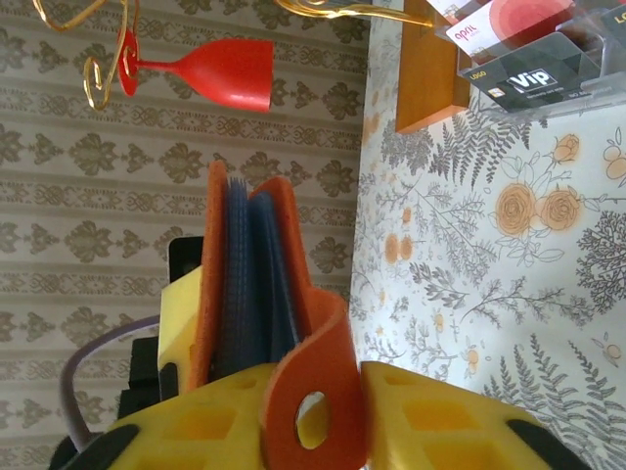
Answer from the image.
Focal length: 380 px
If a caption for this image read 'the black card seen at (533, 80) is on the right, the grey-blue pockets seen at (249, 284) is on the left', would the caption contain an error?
no

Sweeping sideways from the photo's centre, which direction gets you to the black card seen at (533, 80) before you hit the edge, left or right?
right

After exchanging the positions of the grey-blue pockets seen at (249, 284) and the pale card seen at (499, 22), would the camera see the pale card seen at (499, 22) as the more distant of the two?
no

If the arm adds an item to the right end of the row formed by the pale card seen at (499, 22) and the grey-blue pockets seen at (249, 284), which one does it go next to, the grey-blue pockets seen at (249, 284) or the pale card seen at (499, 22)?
the pale card

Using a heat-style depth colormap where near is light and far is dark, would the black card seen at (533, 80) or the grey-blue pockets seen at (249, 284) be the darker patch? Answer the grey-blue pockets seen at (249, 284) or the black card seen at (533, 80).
the black card

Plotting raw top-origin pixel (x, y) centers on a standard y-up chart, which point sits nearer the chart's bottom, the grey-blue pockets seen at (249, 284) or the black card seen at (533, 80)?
the black card

